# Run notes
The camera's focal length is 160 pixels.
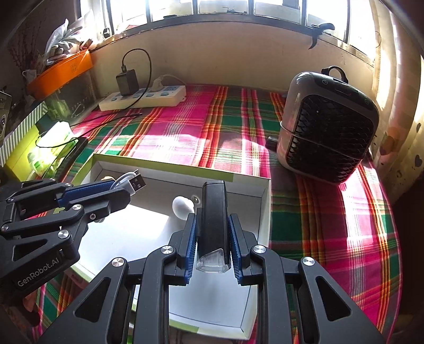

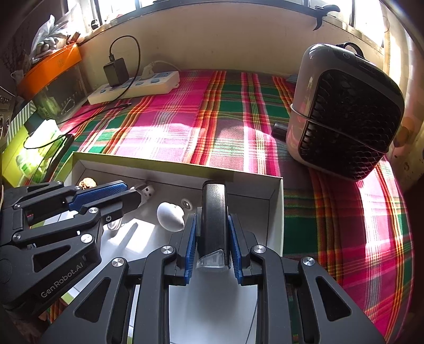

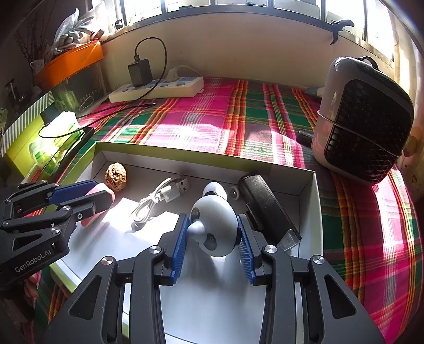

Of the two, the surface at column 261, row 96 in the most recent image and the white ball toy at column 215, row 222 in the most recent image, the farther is the surface at column 261, row 96 in the most recent image.
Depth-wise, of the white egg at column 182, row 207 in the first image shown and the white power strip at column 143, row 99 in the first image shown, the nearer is the white egg.
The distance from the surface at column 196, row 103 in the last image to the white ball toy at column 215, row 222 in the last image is 0.240 meters.
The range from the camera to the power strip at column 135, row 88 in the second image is 0.277 meters.
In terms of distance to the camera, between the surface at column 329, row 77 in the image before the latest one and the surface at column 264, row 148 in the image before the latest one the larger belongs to the surface at column 264, row 148 in the image before the latest one.
